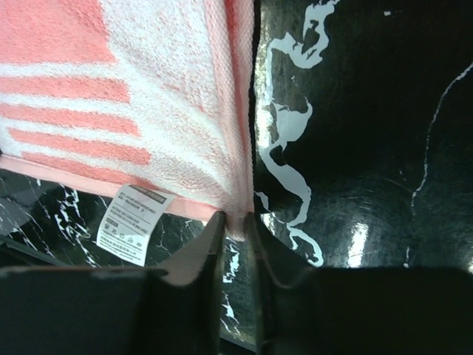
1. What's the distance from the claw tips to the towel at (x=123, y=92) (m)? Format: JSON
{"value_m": 0.082}
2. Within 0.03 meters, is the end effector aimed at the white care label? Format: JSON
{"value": false}
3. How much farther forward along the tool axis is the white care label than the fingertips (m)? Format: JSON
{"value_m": 0.014}
